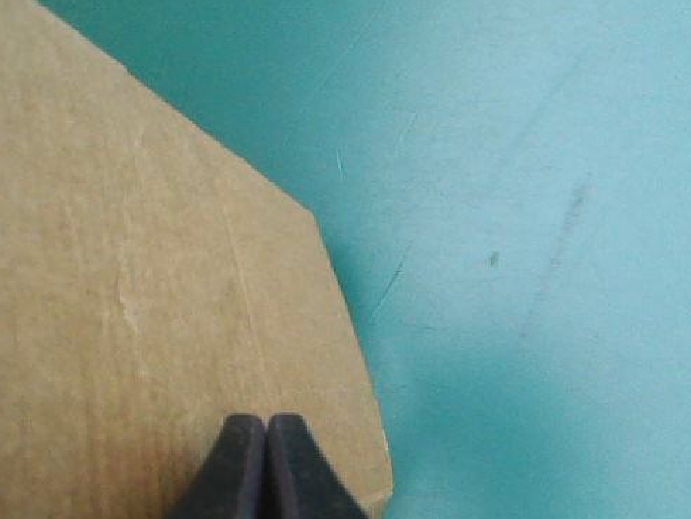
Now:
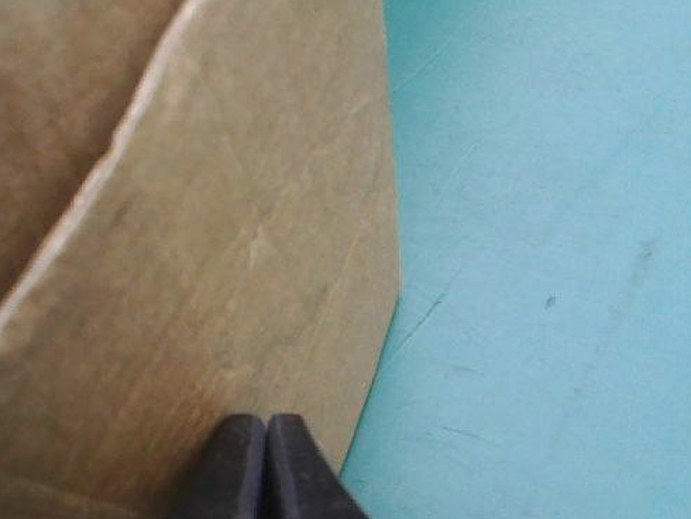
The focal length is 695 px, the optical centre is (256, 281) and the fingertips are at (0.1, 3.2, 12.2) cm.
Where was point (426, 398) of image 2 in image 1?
[398, 356]
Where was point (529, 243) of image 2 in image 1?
[472, 204]
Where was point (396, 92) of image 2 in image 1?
[341, 63]
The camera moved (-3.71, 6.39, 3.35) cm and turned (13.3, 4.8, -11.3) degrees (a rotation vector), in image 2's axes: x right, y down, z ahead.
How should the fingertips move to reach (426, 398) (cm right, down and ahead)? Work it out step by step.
Match in image 1: (398, 356)
Lens distortion: small
Corrected for the turn = (398, 356) rotated by (-13.3, -4.8, 11.3) degrees = (310, 546)
Parallax in y = 546 - 398 = 148 px
Pixels from centre = 546 - 281 = 265 px
Depth = (focal length × move down - pixels from centre × move ahead) / parallax = (695 × 6.39 - 265 × 3.35) / 148 = (4441.05 - 887.75) / 148 = 3553.3 / 148 = 24.0 cm
Right of the camera = (x - centre x) × depth / focal length = (426 - 256) × 24.0 / 695 = 5.9 cm
Down from the camera = (y - centre y) × depth / focal length = (398 - 281) × 24.0 / 695 = 4.0 cm
Offset = (right, down, depth) - fingertips = (5.9, 4.0, 24.0) - (0.1, 3.2, 12.2) = (5.8, 0.8, 11.8) cm
Between the fingers? no
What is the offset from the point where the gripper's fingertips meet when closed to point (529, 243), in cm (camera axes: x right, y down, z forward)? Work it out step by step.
Match in image 1: (472, 204)
Lens distortion: small
Corrected for the turn = (472, 204) rotated by (-13.3, -4.8, 11.3) degrees = (406, 403)
Parallax in y = 403 - 243 = 160 px
Pixels from centre = 403 - 281 = 122 px
Depth = (focal length × move down - pixels from centre × move ahead) / parallax = (695 × 6.39 - 122 × 3.35) / 160 = (4441.05 - 408.7) / 160 = 4032.35 / 160 = 25.2 cm
Right of the camera = (x - centre x) × depth / focal length = (529 - 256) × 25.2 / 695 = 9.9 cm
Down from the camera = (y - centre y) × depth / focal length = (243 - 281) × 25.2 / 695 = -1.4 cm
Offset = (right, down, depth) - fingertips = (9.9, -1.4, 25.2) - (0.1, 3.2, 12.2) = (9.8, -4.6, 13.0) cm
Between the fingers? no
